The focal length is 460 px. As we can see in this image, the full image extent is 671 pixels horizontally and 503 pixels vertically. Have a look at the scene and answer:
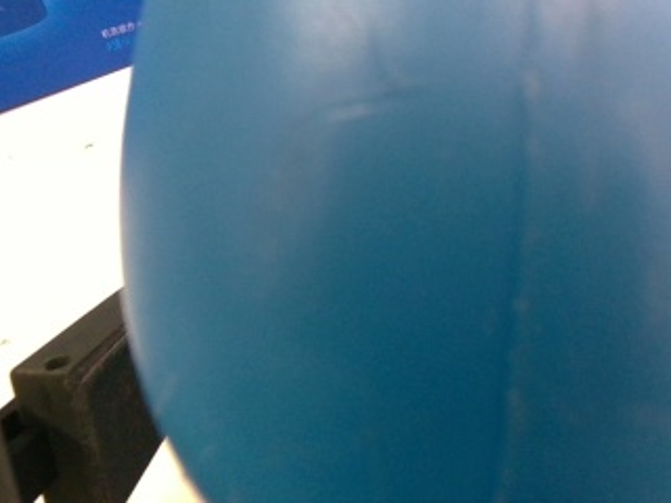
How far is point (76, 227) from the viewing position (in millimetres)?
250

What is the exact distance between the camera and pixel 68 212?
25.9 cm

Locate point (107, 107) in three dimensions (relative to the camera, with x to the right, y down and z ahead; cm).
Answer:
(-15.9, -10.1, 33.5)

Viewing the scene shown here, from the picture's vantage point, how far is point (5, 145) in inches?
11.95

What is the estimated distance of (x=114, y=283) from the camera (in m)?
0.224

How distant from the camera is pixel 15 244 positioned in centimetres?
24.4

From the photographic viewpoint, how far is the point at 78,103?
1.114ft

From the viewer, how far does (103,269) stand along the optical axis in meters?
0.230

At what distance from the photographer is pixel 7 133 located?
12.34 inches

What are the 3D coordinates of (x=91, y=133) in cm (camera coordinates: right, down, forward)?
(-15.9, -7.8, 31.3)

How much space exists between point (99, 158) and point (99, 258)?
8.9 cm

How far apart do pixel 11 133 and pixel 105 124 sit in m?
0.057

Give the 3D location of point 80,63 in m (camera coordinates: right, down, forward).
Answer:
(-0.184, -0.137, 0.348)

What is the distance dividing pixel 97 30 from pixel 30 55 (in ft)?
0.159

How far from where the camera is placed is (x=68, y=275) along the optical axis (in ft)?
0.748
